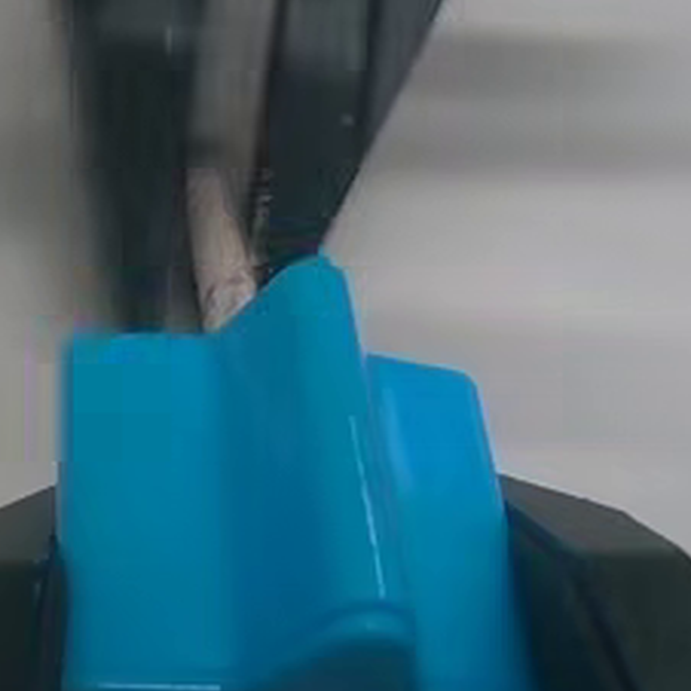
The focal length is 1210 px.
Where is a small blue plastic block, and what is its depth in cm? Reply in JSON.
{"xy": [282, 512], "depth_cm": 7.4}
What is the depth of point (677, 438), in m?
0.115
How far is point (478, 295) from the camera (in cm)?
12.6
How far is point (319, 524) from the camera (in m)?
0.072
